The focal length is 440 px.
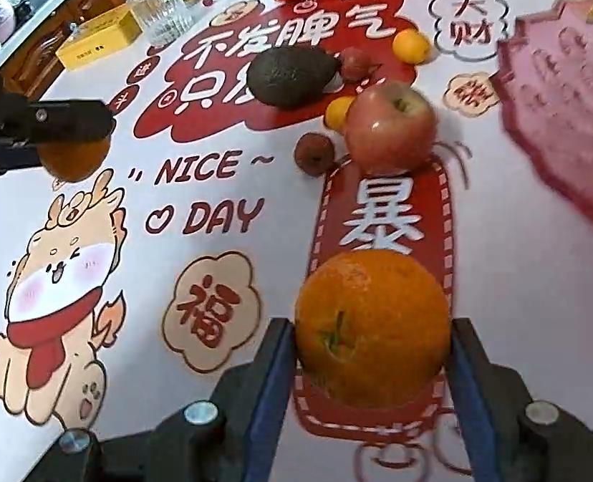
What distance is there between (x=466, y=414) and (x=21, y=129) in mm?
174

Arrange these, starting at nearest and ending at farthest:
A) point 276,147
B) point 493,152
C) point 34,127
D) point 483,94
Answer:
point 34,127
point 493,152
point 483,94
point 276,147

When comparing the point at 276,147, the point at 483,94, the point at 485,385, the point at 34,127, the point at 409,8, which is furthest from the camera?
the point at 409,8

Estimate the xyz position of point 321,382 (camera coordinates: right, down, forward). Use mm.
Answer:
(6, 37, 111)

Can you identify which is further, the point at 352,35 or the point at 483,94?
the point at 352,35

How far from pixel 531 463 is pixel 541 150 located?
18.2 centimetres

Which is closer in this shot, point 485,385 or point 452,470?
point 485,385

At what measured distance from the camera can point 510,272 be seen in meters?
0.237

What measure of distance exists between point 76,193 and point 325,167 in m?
0.302

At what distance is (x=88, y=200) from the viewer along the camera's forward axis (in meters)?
0.435

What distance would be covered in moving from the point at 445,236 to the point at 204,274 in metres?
0.174

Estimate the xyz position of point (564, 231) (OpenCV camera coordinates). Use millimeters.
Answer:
(165, -4, 235)

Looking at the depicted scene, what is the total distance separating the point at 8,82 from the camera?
1.240 m

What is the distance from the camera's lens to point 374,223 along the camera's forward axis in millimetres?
291

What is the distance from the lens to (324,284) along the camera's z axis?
0.113 meters

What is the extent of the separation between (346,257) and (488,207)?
0.616 feet

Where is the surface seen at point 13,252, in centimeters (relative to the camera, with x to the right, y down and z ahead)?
(-34.1, 1.9, 44.5)

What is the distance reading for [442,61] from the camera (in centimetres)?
36.1

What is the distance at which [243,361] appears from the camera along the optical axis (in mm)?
271

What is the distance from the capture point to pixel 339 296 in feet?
0.353

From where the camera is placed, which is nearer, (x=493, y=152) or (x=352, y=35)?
(x=493, y=152)

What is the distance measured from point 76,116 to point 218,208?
191 millimetres

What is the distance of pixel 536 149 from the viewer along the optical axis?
19.8 cm
